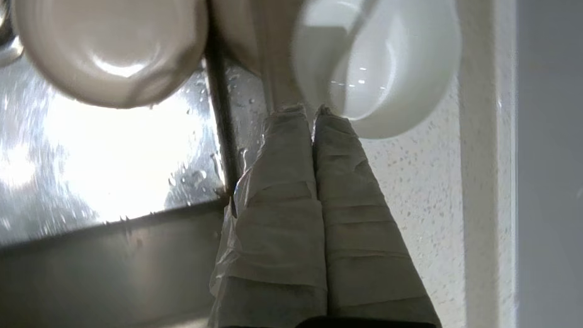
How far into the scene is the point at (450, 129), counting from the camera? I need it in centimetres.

It's 34.4 centimetres away.

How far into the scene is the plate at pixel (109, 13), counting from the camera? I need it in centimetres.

It's 44.1 centimetres away.

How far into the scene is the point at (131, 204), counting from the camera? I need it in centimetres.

It's 49.4 centimetres away.

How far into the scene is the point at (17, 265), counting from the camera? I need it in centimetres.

It's 43.6 centimetres away.

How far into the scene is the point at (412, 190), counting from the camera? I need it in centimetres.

It's 35.1 centimetres away.

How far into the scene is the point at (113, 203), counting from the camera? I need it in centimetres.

It's 48.9 centimetres away.

